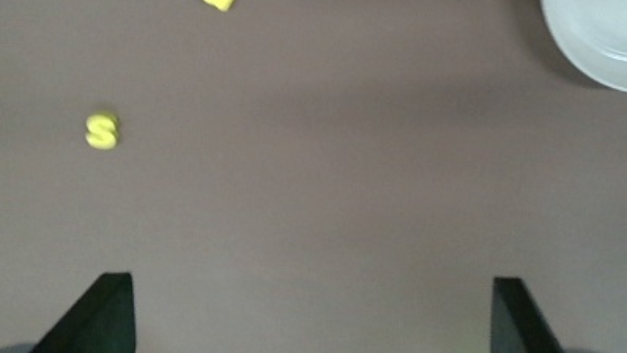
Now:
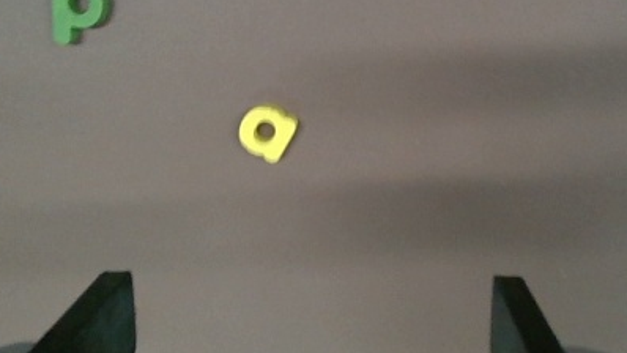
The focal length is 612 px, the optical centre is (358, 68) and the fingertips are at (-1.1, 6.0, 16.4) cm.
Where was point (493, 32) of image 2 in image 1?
out of view
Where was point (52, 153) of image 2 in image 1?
[53, 2]
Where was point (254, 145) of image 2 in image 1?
out of view
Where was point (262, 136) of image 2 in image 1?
out of view
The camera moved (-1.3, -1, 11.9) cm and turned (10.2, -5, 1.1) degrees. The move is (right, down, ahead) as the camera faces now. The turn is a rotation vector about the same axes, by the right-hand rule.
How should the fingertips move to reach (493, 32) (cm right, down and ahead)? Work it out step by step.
Same point in image 1: out of view, so can't triangulate
Depth ≈ 29.8 cm
Right of the camera = (x − centre x) × depth / focal length = (493 − 358) × 29.8 / 612 = 6.6 cm
Down from the camera = (y − centre y) × depth / focal length = (32 − 68) × 29.8 / 612 = -1.8 cm
From the fingertips = (right, down, depth) − fingertips = (6.6, -1.8, 29.8) − (-1.1, 6.0, 16.4) = (7.7, -7.8, 13.4) cm
Would the fingertips close on that exact spot? no
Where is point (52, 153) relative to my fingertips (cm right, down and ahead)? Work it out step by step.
Same point in image 1: (53, 2)
Lens distortion: small
With the camera's turn undone = (53, 2) rotated by (-10.2, 5, -1.1) degrees = (118, 117)
Parallax in x = 118 − 52 = 66 px
Pixels from centre = 118 − 358 = -240 px
Depth = (focal length × move right − pixels from centre × move ahead) / parallax = (612 × (-1.3) − (-240) × 11.9) / 66 = (-795.6 − (-2856)) / 66 = 2060.4 / 66 = 31.2 cm
Right of the camera = (x − centre x) × depth / focal length = (52 − 358) × 31.2 / 612 = -15.6 cm
Down from the camera = (y − centre y) × depth / focal length = (153 − 68) × 31.2 / 612 = 4.3 cm
From the fingertips = (right, down, depth) − fingertips = (-15.6, 4.3, 31.2) − (-1.1, 6.0, 16.4) = (-14.5, -1.7, 14.8) cm
Would the fingertips close on that exact spot? no
